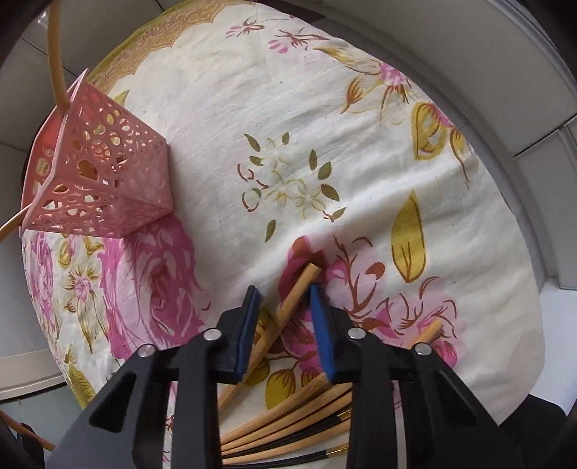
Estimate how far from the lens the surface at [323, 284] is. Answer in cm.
Roughly 12.5 centimetres.

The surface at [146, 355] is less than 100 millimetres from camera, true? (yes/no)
yes

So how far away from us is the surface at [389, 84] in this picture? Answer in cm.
That's 12.7 centimetres.

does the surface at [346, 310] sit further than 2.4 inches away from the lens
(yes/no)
yes

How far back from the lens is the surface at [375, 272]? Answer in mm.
That's 120 millimetres.

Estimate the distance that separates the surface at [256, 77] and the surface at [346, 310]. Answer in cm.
Around 18.6 centimetres, point to point.

